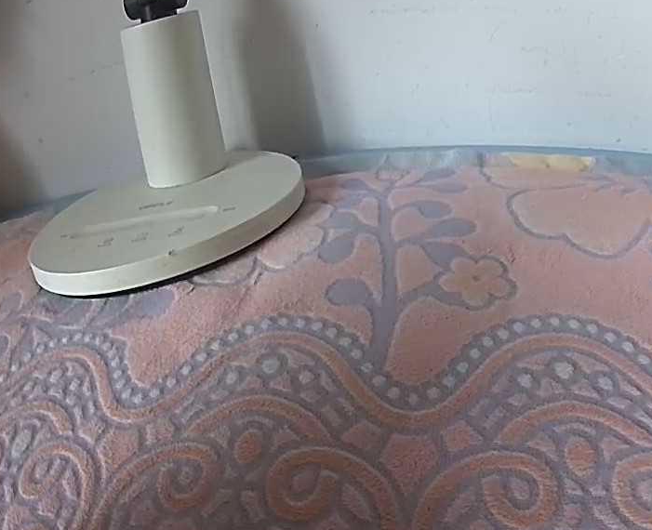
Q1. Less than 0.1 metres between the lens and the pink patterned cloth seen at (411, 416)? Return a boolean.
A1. False

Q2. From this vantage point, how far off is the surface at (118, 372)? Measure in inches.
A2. Around 8.4 inches.

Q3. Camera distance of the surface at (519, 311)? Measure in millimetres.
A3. Around 198 millimetres.

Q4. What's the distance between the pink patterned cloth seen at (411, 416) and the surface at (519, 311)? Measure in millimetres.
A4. Around 62 millimetres.

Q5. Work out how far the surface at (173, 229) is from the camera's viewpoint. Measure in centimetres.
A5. Around 26.6 centimetres.

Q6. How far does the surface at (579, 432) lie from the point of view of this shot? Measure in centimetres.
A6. Around 14.9 centimetres.

